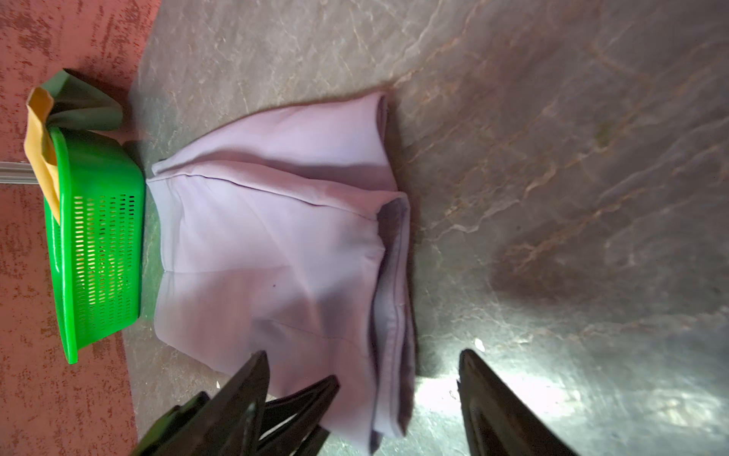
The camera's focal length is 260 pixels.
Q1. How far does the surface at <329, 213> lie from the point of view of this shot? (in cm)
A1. 15.4

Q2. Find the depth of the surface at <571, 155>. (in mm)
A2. 101

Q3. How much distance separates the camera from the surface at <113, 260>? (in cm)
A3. 42.8

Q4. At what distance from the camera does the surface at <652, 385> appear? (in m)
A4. 0.092

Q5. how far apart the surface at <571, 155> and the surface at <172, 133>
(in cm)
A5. 42.8

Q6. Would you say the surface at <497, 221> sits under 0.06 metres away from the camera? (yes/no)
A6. No

